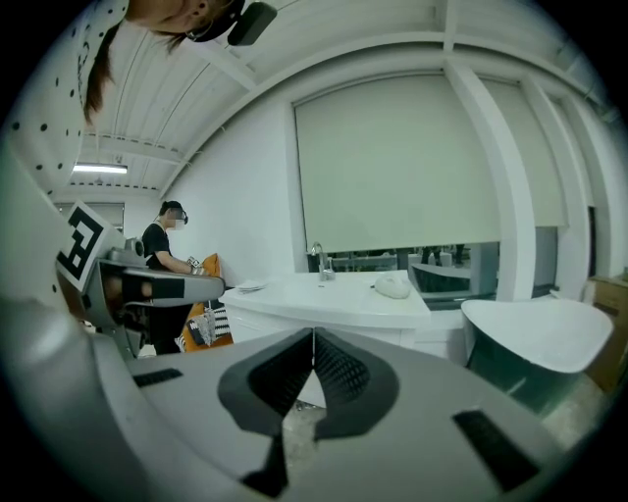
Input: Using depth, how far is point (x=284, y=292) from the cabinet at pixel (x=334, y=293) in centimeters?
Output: Roughly 22.9 cm in a straight line.
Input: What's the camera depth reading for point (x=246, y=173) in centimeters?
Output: I'd estimate 105.3 cm.
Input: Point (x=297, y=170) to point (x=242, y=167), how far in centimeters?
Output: ~48.4 cm
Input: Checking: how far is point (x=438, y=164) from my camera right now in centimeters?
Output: 64.0 cm from the camera.
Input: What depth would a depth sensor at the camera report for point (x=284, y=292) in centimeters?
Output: Roughly 66.1 cm.
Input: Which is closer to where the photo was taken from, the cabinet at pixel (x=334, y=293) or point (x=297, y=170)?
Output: I'd say the cabinet at pixel (x=334, y=293).
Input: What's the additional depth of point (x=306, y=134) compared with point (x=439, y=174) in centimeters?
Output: Roughly 29.9 cm.
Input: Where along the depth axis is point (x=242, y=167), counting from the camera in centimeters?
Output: 106.6 cm.
